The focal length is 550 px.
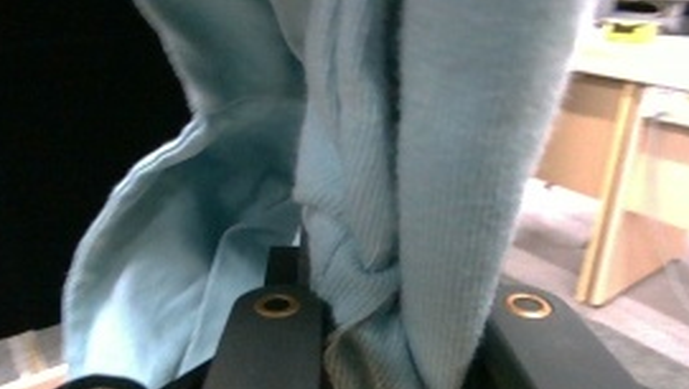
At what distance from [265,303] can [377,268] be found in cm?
1.6

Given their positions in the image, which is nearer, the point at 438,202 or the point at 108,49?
the point at 438,202

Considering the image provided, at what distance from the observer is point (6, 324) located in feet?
2.751

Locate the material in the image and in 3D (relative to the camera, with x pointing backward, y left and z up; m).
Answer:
(377, 191), at (-0.072, -0.004, 0.000)

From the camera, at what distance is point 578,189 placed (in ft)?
5.489

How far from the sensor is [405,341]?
76 millimetres

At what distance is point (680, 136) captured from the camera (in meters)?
1.415

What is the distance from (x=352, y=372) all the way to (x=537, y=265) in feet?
6.660

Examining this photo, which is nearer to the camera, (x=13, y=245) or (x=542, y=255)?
(x=13, y=245)

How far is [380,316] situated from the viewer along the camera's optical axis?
0.076 metres

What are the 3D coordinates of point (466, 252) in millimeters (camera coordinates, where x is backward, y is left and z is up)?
(-67, -14, -7)

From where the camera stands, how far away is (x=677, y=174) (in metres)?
1.445

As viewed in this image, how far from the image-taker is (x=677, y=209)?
1.467m

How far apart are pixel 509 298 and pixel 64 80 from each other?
0.850 meters

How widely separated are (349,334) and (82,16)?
83.6cm

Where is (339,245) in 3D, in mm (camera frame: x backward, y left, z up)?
(-77, 1, -7)

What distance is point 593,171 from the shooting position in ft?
5.317

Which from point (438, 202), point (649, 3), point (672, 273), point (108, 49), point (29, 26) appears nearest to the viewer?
point (438, 202)
